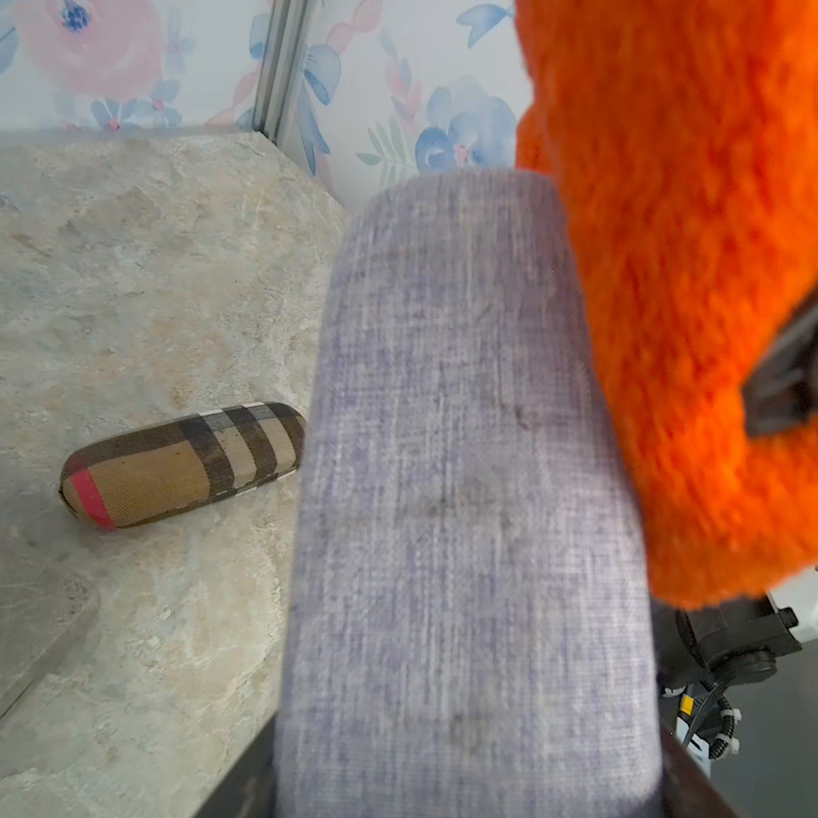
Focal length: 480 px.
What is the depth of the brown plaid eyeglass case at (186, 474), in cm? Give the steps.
True size ≈ 6.0 cm
Edge pixels: (171, 421), (197, 508)
Apparent size = √((197 - 171)² + (508 - 421)²) = 91 px
Depth = focal length × true size / apparent size = 480 × 6.0 / 91 = 31.6 cm
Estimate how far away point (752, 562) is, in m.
0.07
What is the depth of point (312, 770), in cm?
6.8
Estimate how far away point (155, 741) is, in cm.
26.2
